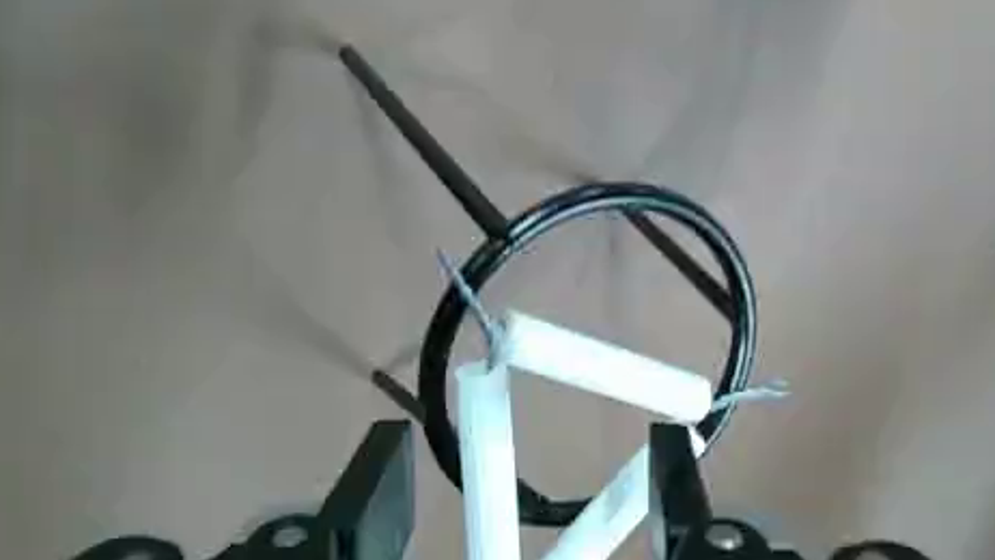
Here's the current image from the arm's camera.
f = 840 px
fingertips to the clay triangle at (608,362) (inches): 1.0
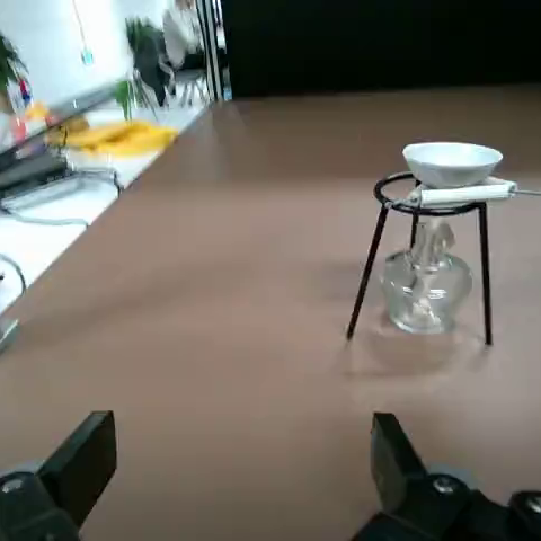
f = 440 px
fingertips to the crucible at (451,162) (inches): 9.1
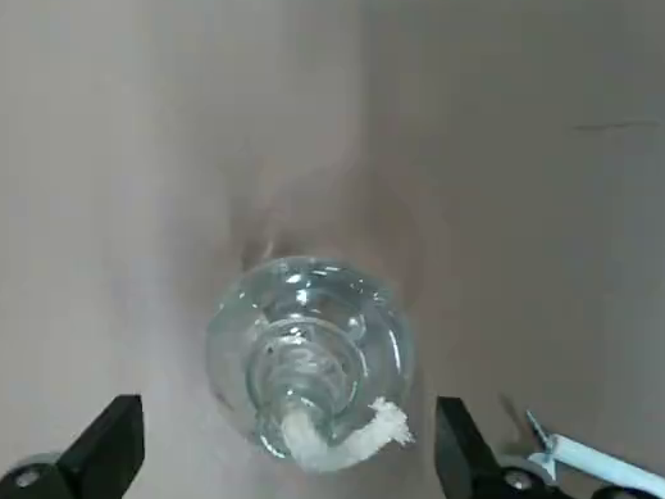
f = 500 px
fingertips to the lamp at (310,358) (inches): 1.2
